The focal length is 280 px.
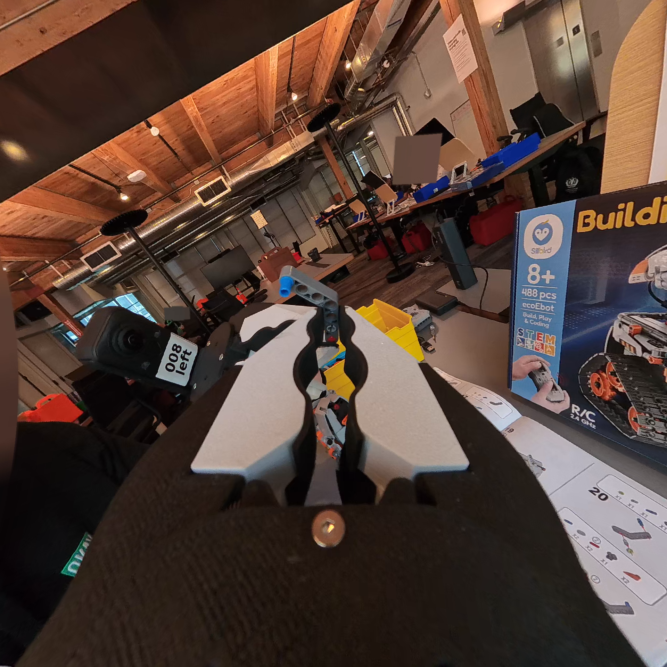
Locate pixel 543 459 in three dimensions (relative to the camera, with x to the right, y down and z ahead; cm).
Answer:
(22.2, 13.3, 29.6)

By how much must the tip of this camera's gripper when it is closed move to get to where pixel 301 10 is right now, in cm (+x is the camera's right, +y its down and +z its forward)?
(-25.4, -258.0, 209.4)

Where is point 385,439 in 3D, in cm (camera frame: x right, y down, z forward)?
(1.3, 2.7, 7.0)

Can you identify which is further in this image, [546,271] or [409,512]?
[546,271]

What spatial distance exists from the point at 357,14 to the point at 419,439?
6645 mm

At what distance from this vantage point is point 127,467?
35.8cm

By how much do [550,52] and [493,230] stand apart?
486.9 cm

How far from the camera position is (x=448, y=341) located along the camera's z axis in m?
0.58

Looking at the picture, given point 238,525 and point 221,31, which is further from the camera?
point 221,31

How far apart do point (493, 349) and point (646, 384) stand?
25.6cm

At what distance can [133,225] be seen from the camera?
8.537 ft

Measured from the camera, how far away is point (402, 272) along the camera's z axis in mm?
3312

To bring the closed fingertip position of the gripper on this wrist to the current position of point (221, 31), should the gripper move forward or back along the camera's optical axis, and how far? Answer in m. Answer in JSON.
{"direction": "forward", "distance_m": 2.016}

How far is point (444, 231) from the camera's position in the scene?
67.0cm

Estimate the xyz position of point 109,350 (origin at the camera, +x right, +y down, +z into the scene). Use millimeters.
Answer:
(-153, 11, 191)

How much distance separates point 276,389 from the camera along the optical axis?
8.5 centimetres

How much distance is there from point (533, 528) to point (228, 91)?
6.09 m

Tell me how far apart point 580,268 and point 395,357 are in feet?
0.90

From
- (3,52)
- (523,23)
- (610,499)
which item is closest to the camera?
(610,499)

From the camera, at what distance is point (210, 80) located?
2.24m

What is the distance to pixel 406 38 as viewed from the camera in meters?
4.91

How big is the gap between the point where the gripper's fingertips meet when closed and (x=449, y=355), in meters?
0.45

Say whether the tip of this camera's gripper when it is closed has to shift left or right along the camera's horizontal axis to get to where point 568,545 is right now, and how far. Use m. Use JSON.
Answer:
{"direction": "right", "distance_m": 0.045}

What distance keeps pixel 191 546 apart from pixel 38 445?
1.341ft

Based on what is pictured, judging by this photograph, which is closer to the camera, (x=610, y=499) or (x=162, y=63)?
(x=610, y=499)

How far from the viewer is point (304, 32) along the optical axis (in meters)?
4.18

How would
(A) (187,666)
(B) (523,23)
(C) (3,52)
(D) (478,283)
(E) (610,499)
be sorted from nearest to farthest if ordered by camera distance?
(A) (187,666)
(E) (610,499)
(D) (478,283)
(C) (3,52)
(B) (523,23)
